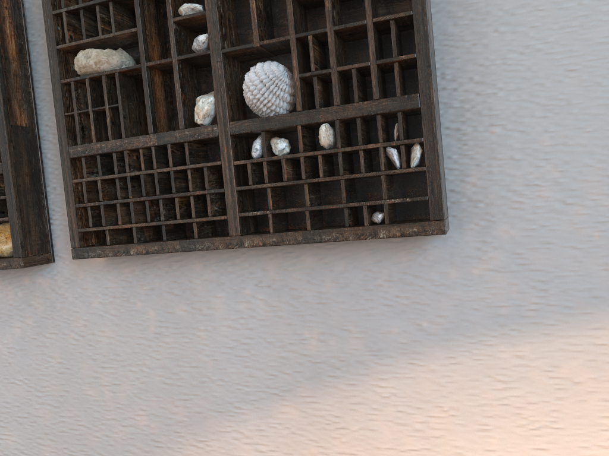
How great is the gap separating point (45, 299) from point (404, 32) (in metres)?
0.61

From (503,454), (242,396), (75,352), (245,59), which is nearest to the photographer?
(503,454)

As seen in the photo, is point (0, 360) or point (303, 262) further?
point (0, 360)

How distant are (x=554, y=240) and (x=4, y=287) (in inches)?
29.7

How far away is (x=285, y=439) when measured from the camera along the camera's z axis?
2.14 feet

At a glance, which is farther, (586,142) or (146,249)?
(146,249)

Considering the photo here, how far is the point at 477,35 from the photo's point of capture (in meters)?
0.57

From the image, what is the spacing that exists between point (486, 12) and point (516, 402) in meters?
0.42

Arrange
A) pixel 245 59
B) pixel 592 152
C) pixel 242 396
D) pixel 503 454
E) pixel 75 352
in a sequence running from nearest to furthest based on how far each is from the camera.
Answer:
pixel 592 152
pixel 503 454
pixel 245 59
pixel 242 396
pixel 75 352

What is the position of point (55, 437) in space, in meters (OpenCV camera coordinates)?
(-0.36, 0.31, 0.77)

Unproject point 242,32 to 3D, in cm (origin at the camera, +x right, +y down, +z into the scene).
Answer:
(-7, -23, 64)

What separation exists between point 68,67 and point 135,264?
0.27 metres

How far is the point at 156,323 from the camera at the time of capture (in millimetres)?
708

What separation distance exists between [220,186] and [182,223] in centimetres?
8

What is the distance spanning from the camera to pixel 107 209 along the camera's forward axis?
0.66 metres

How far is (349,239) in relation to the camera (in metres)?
0.56

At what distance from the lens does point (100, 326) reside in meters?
0.74

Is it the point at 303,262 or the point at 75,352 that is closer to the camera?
the point at 303,262

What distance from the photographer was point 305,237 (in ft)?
1.89

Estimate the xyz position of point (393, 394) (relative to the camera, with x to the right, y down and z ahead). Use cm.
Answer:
(10, 20, 61)

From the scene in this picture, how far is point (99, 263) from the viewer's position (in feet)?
2.41

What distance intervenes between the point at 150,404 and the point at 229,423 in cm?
12

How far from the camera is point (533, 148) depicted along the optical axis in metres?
0.55
